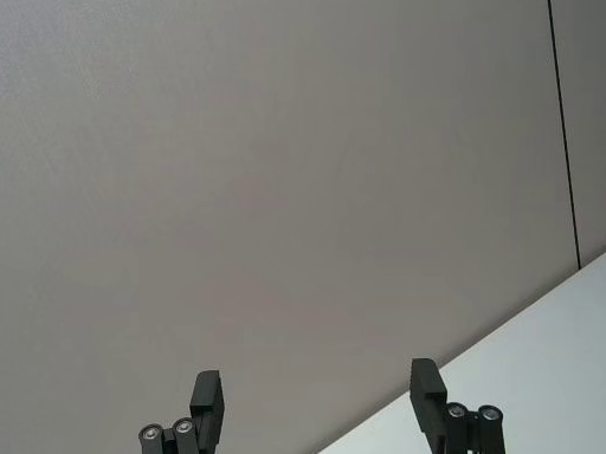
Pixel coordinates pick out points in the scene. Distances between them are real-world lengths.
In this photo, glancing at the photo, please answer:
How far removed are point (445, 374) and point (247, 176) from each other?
0.272 metres

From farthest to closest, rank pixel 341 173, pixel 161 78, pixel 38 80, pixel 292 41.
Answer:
pixel 341 173 > pixel 292 41 > pixel 161 78 > pixel 38 80

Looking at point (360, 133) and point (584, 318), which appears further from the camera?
point (584, 318)

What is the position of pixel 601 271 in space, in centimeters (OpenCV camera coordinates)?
(34.4, 5.1, 54.2)

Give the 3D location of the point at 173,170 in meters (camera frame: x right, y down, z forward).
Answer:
(-0.084, -0.036, 0.299)

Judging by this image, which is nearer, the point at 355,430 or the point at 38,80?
the point at 38,80

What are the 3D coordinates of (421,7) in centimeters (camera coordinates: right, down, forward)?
(9.8, -18.2, 38.5)

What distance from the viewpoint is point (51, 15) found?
0.252m

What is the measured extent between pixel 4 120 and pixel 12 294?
0.323 feet

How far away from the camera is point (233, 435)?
0.350 meters

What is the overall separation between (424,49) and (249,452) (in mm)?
356

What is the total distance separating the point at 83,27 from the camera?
10.27 inches

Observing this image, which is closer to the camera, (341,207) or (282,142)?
(282,142)

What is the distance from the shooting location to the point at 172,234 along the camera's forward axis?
30.5 cm

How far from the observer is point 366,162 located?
1.242ft

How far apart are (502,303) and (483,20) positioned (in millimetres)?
282

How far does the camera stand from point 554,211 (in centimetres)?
51.8

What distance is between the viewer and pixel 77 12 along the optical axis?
258 mm

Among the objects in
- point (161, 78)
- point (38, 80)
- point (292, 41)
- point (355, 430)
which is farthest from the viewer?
point (355, 430)

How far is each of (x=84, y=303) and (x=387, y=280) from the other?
24.2cm

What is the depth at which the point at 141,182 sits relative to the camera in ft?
0.951

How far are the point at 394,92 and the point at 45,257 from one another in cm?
28.4

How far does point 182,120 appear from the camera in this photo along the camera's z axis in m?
0.298
